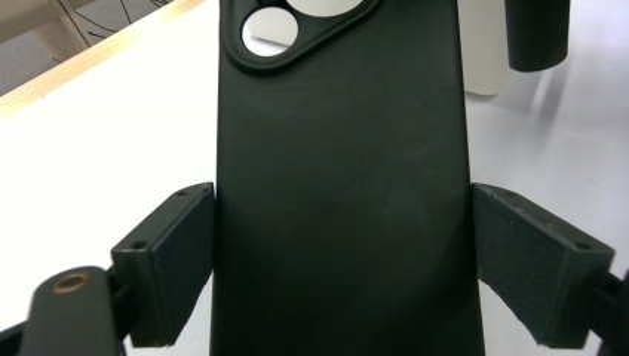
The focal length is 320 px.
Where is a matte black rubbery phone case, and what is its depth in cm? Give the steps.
Pixel: (346, 266)
Endpoints: (218, 178), (468, 178)
Size in pixels = 468 - 218 = 250 px
Actual size: about 6.8 cm
Depth = focal length * actual size / size in pixels = 320 * 6.8 / 250 = 8.7 cm
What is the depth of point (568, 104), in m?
0.254
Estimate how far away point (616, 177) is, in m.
0.207
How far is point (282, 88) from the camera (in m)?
0.089
